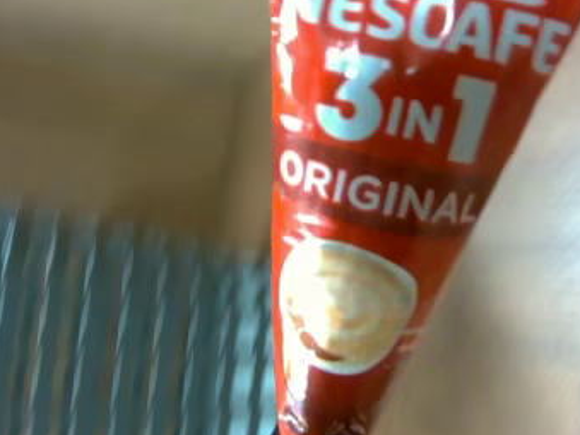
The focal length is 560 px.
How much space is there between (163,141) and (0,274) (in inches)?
18.21

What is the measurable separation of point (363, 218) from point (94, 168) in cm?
73.5

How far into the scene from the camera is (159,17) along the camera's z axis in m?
0.64

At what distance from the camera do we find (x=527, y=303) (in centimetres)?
25.3

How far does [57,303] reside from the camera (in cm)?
34.1

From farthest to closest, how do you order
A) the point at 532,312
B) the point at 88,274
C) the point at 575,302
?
the point at 88,274 → the point at 532,312 → the point at 575,302

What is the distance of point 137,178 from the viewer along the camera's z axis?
2.483 feet

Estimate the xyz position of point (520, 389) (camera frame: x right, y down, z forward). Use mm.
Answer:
(107, 80, 248)

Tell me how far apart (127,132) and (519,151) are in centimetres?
59.0

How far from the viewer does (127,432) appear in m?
0.34

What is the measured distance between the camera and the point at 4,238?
0.34 meters

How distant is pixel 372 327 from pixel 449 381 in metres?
0.26

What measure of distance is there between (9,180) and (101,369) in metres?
0.45

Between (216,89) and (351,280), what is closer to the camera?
(351,280)

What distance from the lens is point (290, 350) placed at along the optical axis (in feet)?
0.21

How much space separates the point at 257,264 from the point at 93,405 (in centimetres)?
14.9

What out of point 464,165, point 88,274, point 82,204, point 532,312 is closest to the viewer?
point 464,165

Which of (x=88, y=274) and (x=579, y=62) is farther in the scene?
(x=88, y=274)

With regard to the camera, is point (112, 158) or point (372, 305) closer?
point (372, 305)

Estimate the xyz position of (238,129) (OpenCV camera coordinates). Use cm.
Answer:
(-6.6, -11.5, 74.2)

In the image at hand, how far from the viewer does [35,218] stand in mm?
351

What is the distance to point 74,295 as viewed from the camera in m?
0.35

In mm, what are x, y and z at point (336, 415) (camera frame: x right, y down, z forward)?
(6, 24, 67)
